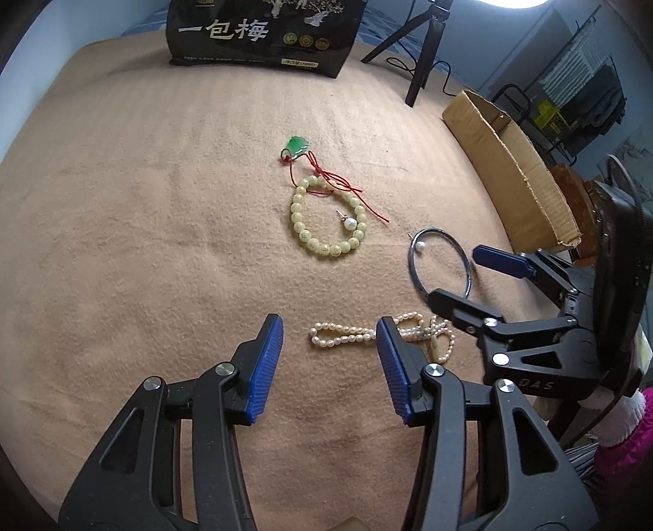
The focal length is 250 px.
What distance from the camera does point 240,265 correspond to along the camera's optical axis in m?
0.14

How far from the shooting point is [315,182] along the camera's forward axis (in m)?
0.18

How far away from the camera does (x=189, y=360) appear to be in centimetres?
11.4

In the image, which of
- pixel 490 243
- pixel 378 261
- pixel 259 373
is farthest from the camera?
pixel 490 243

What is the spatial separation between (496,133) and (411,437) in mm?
497

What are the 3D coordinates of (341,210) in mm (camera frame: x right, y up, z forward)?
(10, 34, 182)

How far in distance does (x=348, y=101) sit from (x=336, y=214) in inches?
6.59

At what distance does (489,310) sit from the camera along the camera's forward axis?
0.12 meters

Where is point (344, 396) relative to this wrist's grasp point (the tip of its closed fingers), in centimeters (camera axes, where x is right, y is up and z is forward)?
(1.0, -4.7, 0.2)

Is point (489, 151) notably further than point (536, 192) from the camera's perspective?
No

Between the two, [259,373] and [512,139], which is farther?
[512,139]

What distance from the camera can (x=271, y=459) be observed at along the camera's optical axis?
0.10 meters

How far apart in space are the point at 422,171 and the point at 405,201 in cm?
5.8

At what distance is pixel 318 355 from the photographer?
138 millimetres

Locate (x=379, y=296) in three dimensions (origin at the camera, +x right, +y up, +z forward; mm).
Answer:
(34, -26, 164)

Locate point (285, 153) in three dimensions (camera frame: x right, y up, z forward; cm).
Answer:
(-3.3, 8.3, 18.6)

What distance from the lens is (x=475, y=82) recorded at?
1.42 meters

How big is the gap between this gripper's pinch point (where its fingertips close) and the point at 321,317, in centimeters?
1.7

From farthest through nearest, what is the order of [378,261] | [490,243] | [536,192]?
[536,192]
[490,243]
[378,261]

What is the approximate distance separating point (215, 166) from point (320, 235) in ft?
0.31

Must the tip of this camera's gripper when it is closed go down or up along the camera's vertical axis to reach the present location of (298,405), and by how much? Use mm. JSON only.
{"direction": "down", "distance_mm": 48}

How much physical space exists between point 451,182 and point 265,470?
0.30 meters

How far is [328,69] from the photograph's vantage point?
257 millimetres

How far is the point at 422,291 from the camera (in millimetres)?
176

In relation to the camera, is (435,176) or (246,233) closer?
(246,233)

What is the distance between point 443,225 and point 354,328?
0.13 meters

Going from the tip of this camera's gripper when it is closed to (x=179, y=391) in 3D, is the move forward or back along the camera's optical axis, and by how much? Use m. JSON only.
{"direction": "back", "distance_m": 0.068}
